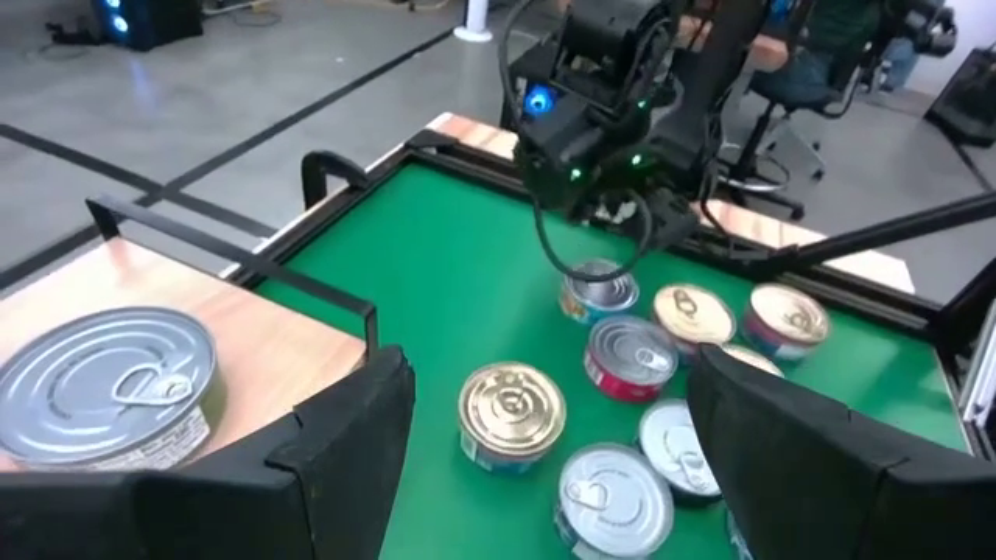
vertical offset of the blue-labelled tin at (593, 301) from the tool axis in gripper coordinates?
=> down by 14.5 centimeters
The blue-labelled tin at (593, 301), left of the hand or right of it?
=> right
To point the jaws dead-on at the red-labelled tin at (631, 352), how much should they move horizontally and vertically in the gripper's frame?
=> right by 11.2 centimeters, then down by 17.1 centimeters
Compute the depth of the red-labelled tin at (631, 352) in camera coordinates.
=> 48.5 centimeters
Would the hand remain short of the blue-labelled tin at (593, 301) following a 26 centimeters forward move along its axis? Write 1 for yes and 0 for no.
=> 1
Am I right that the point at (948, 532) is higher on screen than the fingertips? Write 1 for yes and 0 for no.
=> 0
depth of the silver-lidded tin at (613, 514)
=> 36.9 centimeters
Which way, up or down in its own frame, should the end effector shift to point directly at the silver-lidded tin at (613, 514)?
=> down
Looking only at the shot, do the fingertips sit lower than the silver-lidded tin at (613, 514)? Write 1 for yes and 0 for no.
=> 0
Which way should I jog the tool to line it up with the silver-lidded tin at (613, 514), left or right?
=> right
